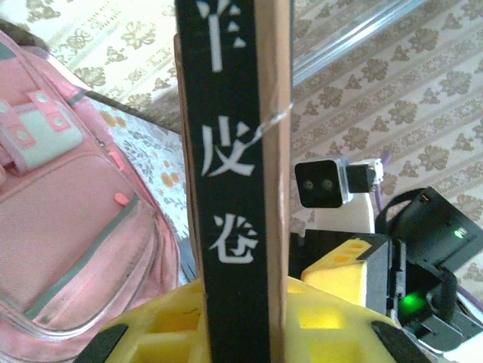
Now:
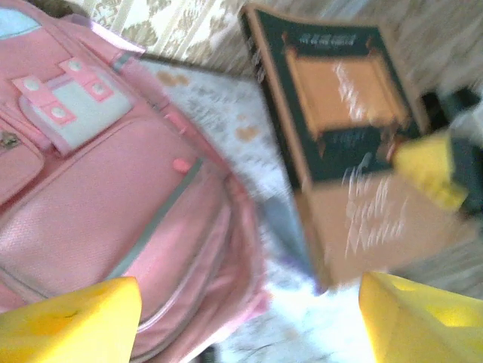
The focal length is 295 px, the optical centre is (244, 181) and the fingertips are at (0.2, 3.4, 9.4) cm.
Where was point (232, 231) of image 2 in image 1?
[156, 260]
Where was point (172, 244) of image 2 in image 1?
[107, 265]
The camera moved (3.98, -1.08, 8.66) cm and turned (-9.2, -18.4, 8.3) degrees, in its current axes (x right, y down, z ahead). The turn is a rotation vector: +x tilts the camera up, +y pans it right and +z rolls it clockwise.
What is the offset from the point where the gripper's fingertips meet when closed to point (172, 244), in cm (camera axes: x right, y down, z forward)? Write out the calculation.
Same point in image 1: (107, 265)
Lens distortion: small
Corrected for the turn = (107, 265) rotated by (9.2, 18.4, -8.3) degrees = (221, 221)
Parallax in x = 221 − 172 = 49 px
Pixels from centre = 221 − 244 = -23 px
Depth = (focal length × move right − pixels from centre × move ahead) / parallax = (295 × 3.98 − (-23) × 8.66) / 49 = (1174.1 − (-199.18)) / 49 = 1373.28 / 49 = 28.0 cm
Right of the camera = (x − centre x) × depth / focal length = (172 − 244) × 28.0 / 295 = -6.8 cm
Down from the camera = (y − centre y) × depth / focal length = (244 − 181) × 28.0 / 295 = 6.0 cm
Offset = (right, down, depth) − fingertips = (-6.8, 6.0, 28.0) − (0.2, 3.4, 9.4) = (-7.0, 2.6, 18.6) cm
If I closed now, would that point be between the fingertips? no
